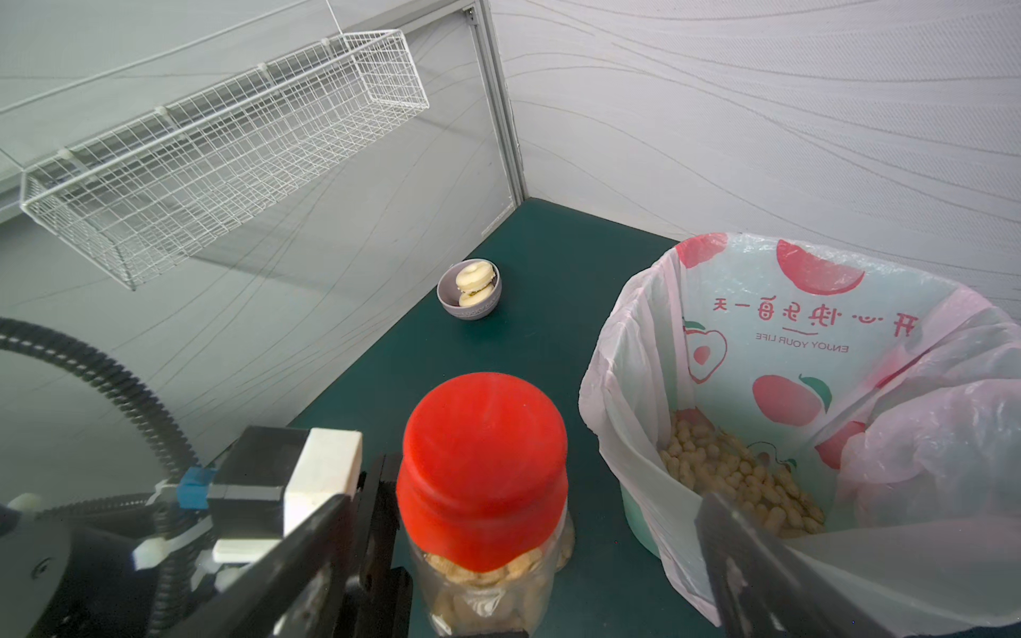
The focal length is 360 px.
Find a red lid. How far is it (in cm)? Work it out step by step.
Location: (516, 486)
Edges: (403, 460), (567, 484)
Size in the image = √((567 − 403)² + (484 − 460)²) = 166 px
Physical size ≈ 6.1 cm
Depth = focal length × physical size ÷ size in the image = 360 × 6.1 ÷ 166 = 13.2 cm
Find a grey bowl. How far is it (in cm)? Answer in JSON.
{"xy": [448, 293], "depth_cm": 66.8}
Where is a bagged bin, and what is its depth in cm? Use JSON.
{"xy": [838, 355], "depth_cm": 29.4}
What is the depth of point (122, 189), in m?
0.409
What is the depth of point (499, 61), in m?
0.717
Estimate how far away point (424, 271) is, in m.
0.795
